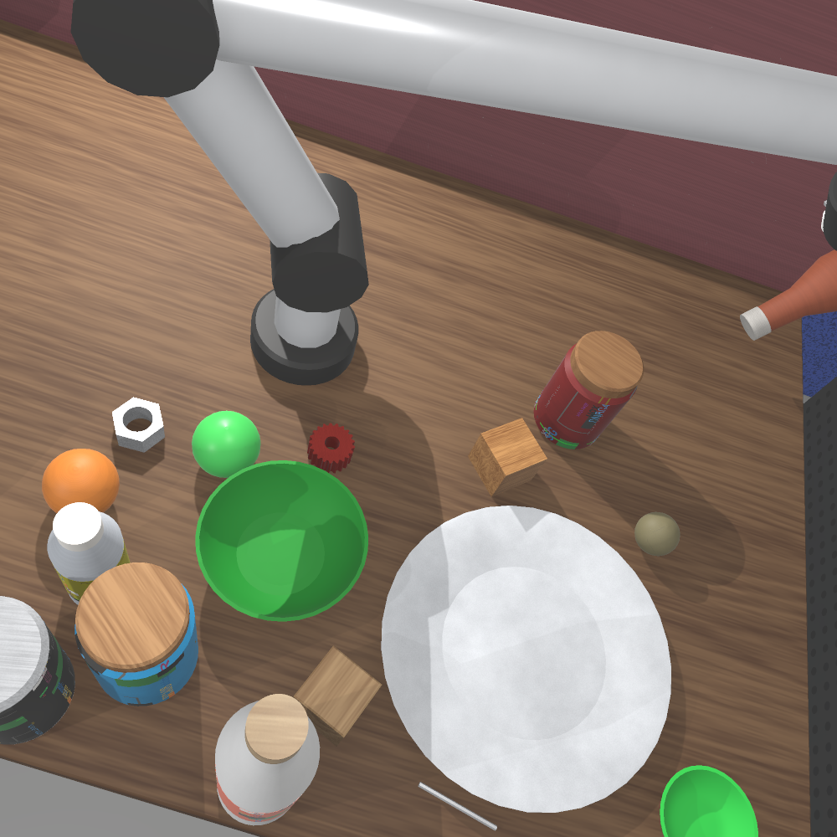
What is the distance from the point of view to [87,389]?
0.704 metres

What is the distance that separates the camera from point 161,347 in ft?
2.431

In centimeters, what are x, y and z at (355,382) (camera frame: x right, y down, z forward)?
(-6.1, -3.4, 76.6)

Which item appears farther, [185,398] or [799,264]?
[799,264]

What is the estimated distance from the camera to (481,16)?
1.581 feet

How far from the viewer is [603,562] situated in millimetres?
709

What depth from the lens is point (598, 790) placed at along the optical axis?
1.998 feet

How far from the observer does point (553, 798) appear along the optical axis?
0.600 m

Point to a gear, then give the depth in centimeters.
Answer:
(334, 441), 71.6 centimeters

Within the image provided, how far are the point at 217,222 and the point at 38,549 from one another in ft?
1.241

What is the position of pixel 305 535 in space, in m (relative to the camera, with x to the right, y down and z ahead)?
(-0.096, 0.099, 0.675)

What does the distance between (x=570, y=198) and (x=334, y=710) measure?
626 millimetres

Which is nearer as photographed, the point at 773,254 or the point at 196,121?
the point at 196,121

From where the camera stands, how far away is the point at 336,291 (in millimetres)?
646

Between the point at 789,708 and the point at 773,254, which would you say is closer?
the point at 789,708

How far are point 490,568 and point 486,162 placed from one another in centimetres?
47.3

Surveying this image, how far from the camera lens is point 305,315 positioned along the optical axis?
27.11 inches

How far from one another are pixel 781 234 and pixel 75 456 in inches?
29.94
